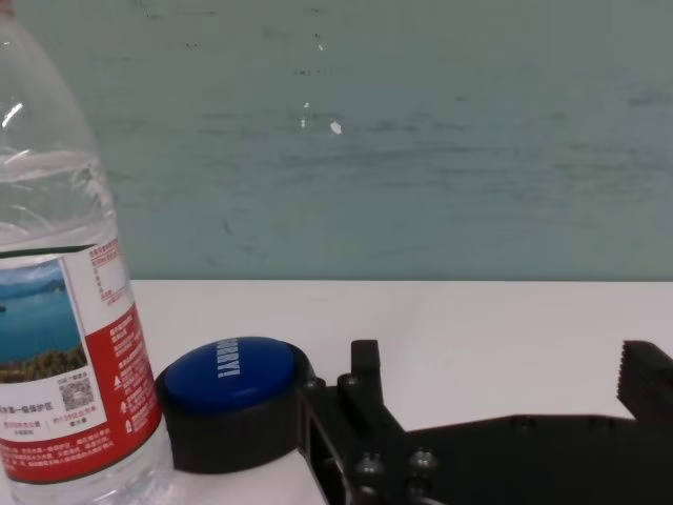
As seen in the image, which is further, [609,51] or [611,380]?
[609,51]

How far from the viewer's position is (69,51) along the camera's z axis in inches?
20.58

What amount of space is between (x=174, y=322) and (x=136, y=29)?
0.23m

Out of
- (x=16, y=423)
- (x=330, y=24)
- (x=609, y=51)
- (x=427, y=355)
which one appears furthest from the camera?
(x=330, y=24)

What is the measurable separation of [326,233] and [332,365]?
0.514ft

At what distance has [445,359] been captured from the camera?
0.38m

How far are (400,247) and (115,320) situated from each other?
294 millimetres

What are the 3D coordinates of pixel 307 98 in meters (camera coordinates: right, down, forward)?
(-0.029, -0.123, 0.482)

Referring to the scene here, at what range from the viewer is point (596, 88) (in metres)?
0.43

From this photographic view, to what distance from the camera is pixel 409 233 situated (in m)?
0.50

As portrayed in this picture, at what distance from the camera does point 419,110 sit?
46.3 centimetres

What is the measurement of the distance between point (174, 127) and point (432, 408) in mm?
324

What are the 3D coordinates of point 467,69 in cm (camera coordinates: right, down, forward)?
(8.4, -13.3, 44.4)

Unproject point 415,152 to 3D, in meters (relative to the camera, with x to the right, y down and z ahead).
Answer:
(0.052, -0.081, 0.473)

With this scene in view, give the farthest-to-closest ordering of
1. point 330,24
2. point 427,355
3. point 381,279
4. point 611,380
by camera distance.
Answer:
1. point 381,279
2. point 330,24
3. point 427,355
4. point 611,380

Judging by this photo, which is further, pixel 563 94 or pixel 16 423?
pixel 563 94

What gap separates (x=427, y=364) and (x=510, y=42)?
22.4 centimetres

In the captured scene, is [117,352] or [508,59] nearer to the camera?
[117,352]

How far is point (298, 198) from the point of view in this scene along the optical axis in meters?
0.51

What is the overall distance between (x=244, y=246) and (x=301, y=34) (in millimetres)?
178

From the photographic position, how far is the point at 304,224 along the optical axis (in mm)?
518

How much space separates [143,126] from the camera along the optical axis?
1.732 feet

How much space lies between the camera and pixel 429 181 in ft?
1.57
